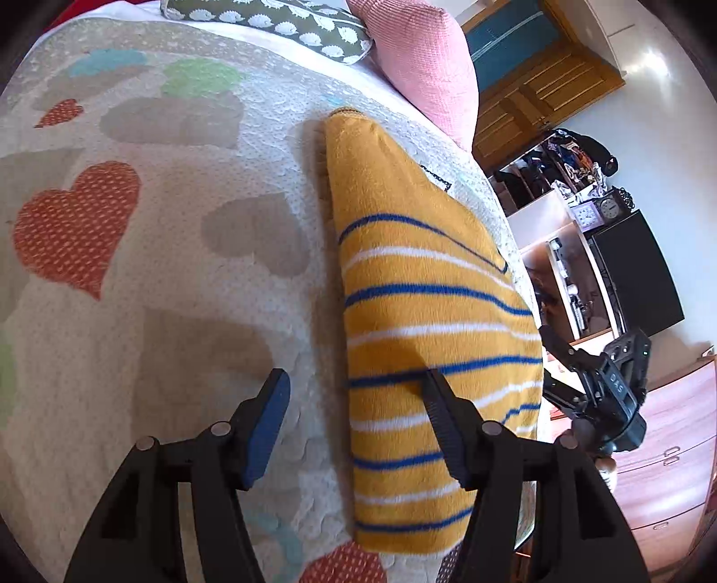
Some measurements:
**How far away does the spot at pixel <177, 280> sit from the point where this was shot? No need to be exact.**
~12 centimetres

**What's the z-distance of the spot at pixel <422, 522> from the camera? No need to be exact.**
~10 centimetres

**Guess how far the spot at pixel <158, 200> is from the lens. No need to be exact.**
~12 centimetres

**The spot at pixel <208, 511> vs the spot at pixel <542, 110>: is the first one farther from the camera?**
no

**From where the camera stands, is the spot at pixel <358, 489> or the spot at pixel <456, 119> closer?**
the spot at pixel <358, 489>

